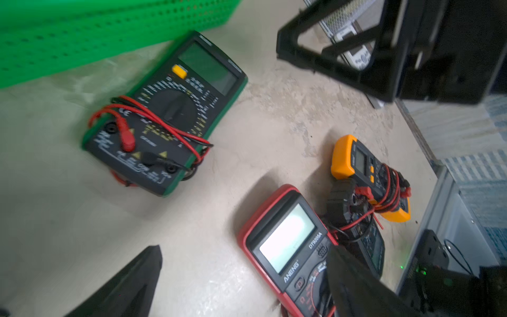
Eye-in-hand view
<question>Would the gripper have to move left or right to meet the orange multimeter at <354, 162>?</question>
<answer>right</answer>
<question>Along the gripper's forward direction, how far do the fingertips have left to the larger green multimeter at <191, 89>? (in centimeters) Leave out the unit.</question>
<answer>13.1</answer>
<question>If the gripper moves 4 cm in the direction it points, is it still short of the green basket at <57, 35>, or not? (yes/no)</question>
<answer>Yes</answer>
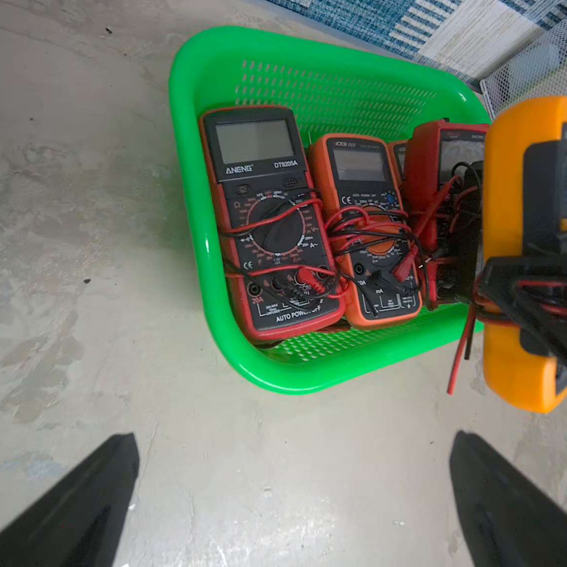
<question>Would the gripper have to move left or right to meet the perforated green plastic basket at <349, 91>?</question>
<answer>right</answer>
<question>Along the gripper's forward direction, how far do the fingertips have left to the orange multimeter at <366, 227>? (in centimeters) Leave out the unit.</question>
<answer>20.5</answer>
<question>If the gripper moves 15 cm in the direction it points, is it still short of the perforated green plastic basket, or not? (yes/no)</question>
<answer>Yes</answer>
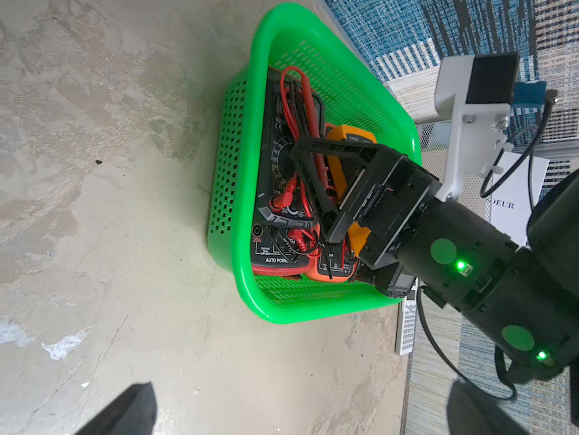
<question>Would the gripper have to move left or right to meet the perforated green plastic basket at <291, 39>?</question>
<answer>left</answer>
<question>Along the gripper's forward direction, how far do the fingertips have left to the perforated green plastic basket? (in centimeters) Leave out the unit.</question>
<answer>26.9</answer>
